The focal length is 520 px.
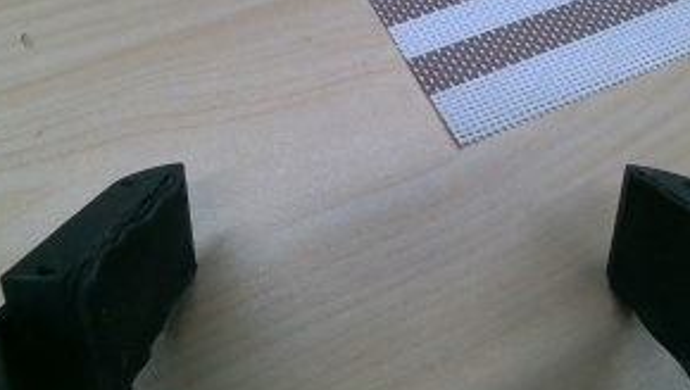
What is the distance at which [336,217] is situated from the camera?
10.8 cm

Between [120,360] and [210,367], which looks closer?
[120,360]

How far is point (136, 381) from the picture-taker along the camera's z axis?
9.5 centimetres

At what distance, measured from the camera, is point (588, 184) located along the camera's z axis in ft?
0.362

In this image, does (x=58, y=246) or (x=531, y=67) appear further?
(x=531, y=67)

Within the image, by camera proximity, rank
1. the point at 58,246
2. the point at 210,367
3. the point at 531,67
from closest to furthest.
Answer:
1. the point at 58,246
2. the point at 210,367
3. the point at 531,67

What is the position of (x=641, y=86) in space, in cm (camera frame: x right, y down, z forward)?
(7.1, -2.6, 12.0)

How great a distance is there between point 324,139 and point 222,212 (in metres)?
0.028

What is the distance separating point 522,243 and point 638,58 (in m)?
0.060

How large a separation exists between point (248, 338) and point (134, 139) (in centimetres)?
5.3

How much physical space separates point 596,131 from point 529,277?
39mm

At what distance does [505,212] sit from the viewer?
108 mm

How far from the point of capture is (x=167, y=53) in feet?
0.417

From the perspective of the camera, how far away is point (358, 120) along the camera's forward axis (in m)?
0.118

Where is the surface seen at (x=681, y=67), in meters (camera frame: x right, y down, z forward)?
(0.083, -0.031, 0.123)

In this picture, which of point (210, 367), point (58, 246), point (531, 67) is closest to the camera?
point (58, 246)

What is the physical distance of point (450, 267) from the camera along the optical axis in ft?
0.340

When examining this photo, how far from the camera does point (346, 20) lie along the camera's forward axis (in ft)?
0.428

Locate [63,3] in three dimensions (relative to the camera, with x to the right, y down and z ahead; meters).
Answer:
(-0.074, -0.050, 0.135)

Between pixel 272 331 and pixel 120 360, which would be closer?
pixel 120 360

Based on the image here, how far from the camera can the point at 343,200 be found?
0.361 feet

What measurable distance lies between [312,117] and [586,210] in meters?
0.063
